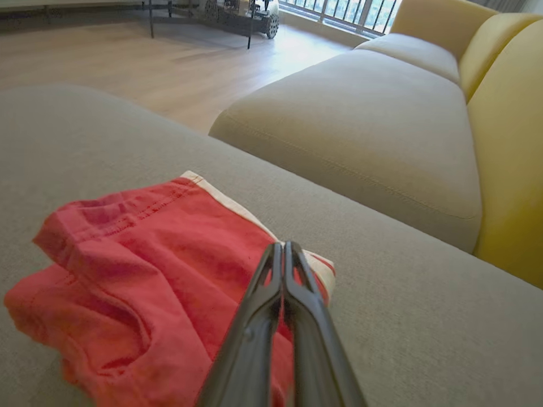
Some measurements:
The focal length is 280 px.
The distance between the lens and the beige sofa seat seen at 369,125 is 23.9 inches.
The distance from the camera to the surface at 181,234 is 7.0 inches.
The distance from the camera to the surface at 5,59 comes out to 54.6 inches.
The surface at 330,236 is at a depth of 11.4 inches.
The surface at 236,50 appears at a camera distance of 88.4 inches.
The photo places the surface at 473,24 at a depth of 80.0 inches.
